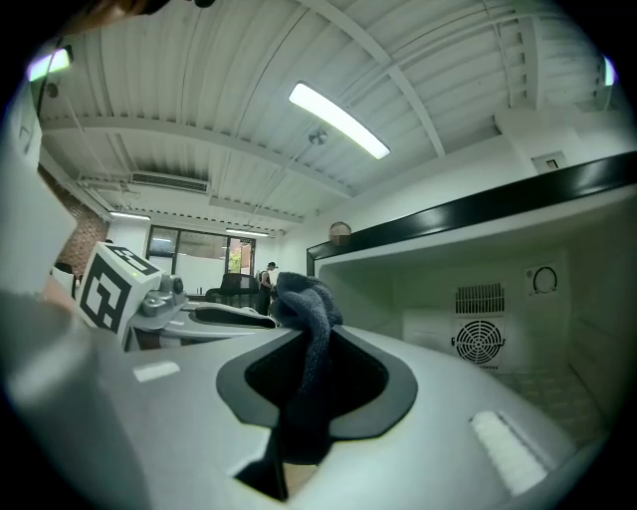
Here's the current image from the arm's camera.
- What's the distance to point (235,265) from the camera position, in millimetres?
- 3841 millimetres
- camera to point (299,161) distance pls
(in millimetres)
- 2145 millimetres
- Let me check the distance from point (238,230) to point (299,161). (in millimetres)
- 2892 millimetres
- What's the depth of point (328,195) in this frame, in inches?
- 122 inches
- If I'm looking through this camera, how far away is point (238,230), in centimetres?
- 402 centimetres
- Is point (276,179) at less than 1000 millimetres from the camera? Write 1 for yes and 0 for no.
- 0
